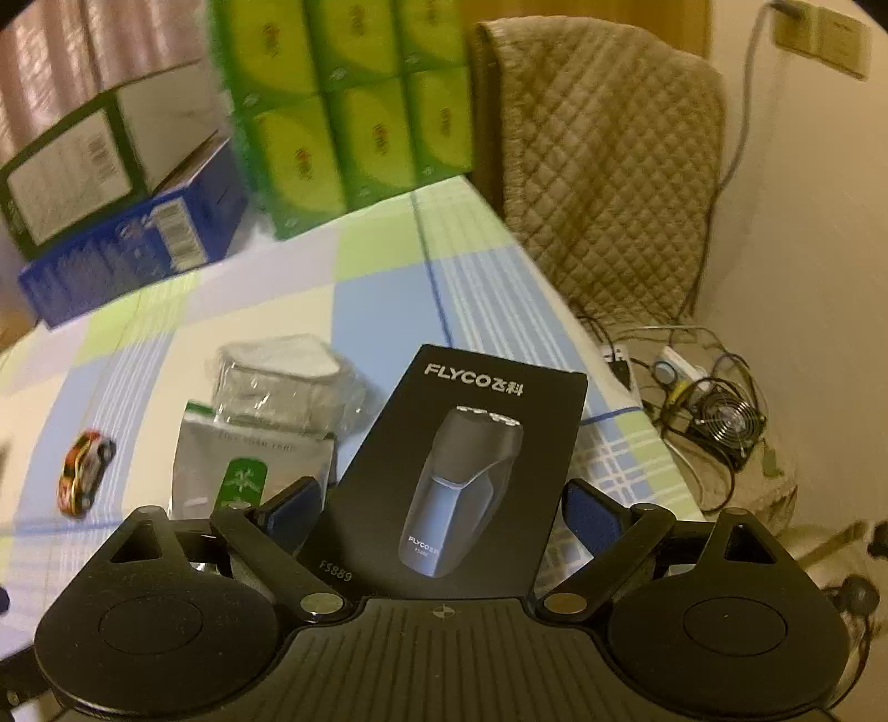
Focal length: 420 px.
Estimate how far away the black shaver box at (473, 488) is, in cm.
13.6
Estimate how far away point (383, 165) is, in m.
0.380
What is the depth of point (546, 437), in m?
0.134
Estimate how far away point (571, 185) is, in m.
0.495
